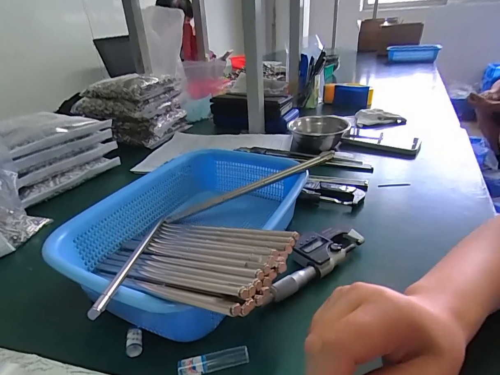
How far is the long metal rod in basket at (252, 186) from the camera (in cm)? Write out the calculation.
Edges: (165, 221), (334, 153)
Physical size ≈ 24.5 cm
Apparent size = √((334 - 165)² + (221 - 153)²) = 182 px
Focal length ≈ 310 px
Distance = focal length · physical size / apparent size = 310 · 24.5 / 182 = 41.7 cm
